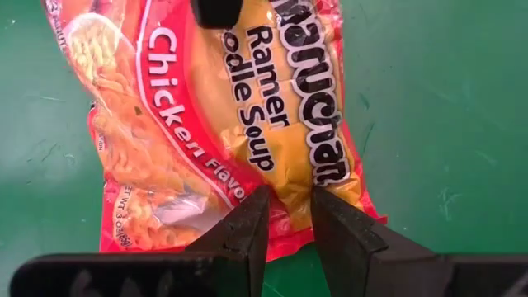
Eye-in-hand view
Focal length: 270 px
**tool tip to the red Maruchan packet, distance please
[centimetres]**
4

